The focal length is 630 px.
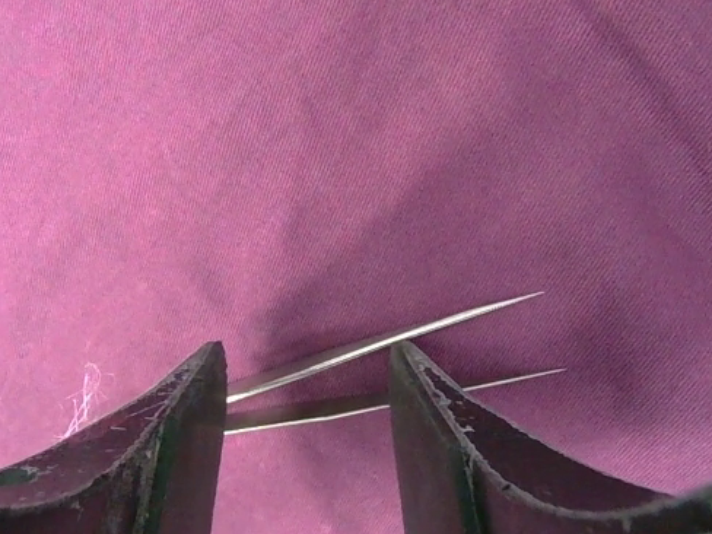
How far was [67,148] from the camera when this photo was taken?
0.15 metres

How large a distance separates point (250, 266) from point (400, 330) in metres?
0.04

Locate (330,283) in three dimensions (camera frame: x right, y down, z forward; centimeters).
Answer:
(-0.6, 0.4, 14.8)

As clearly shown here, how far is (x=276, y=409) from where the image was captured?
16.2 centimetres

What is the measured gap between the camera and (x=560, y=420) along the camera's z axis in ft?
0.48

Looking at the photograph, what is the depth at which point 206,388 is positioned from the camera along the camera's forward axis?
0.12m

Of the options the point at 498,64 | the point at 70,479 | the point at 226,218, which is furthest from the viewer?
the point at 226,218

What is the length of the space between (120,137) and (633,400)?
0.431ft

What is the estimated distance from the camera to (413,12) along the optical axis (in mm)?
124

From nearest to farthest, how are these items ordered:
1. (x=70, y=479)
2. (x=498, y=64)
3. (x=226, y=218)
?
(x=70, y=479) < (x=498, y=64) < (x=226, y=218)

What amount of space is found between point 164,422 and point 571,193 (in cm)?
9.0

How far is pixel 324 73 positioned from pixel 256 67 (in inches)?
0.60

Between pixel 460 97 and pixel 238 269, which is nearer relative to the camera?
pixel 460 97

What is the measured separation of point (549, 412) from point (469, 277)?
0.122ft

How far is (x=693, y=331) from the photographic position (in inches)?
5.27

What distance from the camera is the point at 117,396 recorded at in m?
0.17

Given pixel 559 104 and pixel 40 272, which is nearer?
pixel 559 104

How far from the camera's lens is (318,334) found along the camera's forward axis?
0.15 m

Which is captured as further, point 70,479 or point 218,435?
point 218,435

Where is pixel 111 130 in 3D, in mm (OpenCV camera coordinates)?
(-58, -32, 146)

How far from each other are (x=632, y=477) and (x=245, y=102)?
123mm

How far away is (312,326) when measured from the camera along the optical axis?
6.00 inches

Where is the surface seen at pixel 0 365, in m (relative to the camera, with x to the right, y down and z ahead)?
(-0.104, 0.029, 0.178)
